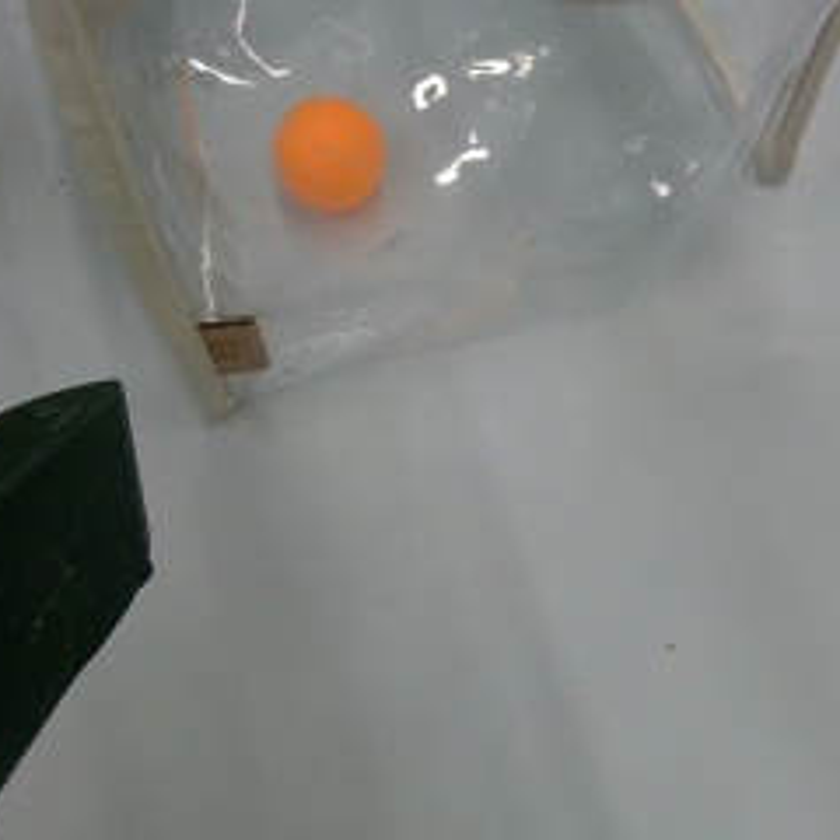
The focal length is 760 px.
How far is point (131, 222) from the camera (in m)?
0.174
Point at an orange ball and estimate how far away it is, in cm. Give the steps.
Pixel: (327, 138)
Opposite edges: (329, 99), (329, 211)
Size in the image = 211 - 99 = 112 px
True size ≈ 4.0 cm
Distance from the camera = focal length · true size / size in the image = 760 · 4.0 / 112 = 27.1 cm
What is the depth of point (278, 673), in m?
0.252
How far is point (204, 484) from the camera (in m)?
0.270
